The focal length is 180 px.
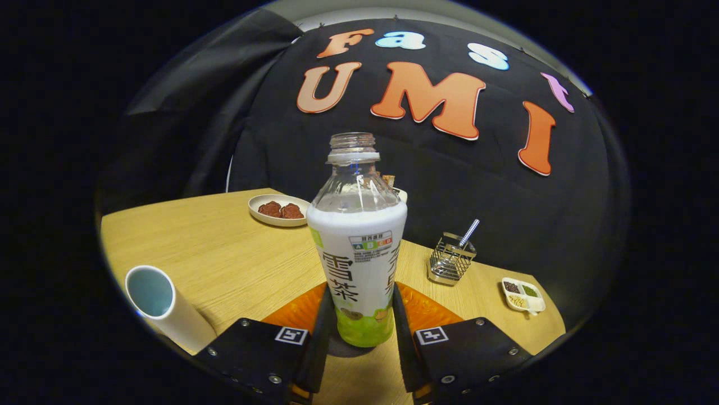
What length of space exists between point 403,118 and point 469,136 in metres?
0.19

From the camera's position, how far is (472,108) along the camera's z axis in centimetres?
36.4

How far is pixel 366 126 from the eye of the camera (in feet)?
1.65

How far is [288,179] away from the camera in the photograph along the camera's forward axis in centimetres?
67.4

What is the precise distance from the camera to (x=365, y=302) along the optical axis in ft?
0.33

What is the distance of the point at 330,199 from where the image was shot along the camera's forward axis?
0.283 feet

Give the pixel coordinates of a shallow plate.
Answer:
[279, 210]

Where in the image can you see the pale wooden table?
[236, 253]

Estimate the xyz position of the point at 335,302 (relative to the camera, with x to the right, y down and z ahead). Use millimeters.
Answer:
(-21, 76, 116)

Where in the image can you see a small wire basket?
[449,260]

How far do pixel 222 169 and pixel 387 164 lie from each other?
788 millimetres

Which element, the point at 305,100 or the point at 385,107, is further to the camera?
the point at 305,100

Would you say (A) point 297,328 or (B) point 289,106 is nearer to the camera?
(A) point 297,328

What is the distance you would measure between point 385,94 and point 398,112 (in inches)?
3.51

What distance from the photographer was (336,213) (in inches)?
3.19

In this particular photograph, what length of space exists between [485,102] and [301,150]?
2.112ft

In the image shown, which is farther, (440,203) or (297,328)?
(440,203)

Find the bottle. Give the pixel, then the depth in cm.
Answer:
(358,242), 8.1 cm

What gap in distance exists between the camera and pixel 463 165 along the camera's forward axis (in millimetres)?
414

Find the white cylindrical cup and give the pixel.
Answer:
(163, 306)

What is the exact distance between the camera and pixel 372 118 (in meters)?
0.49

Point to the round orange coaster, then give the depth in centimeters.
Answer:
[418, 309], 9.8 centimeters

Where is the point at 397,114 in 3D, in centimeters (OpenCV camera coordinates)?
(9.7, -31.3, 45.5)
